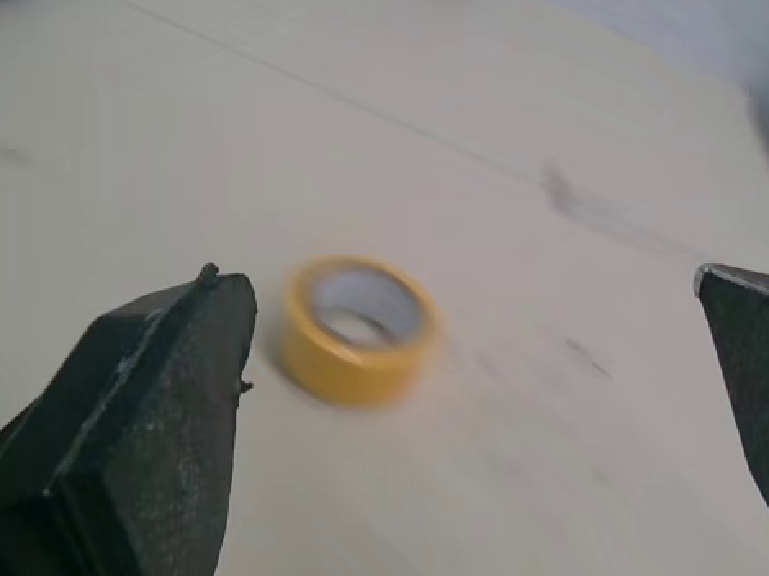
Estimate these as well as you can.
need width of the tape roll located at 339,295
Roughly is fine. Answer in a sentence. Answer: The tape roll located at 339,295 has a width of 5 centimeters.
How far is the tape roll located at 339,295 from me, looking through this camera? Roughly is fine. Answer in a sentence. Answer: Looking through the camera, the tape roll located at 339,295 is about 22 centimeters away.
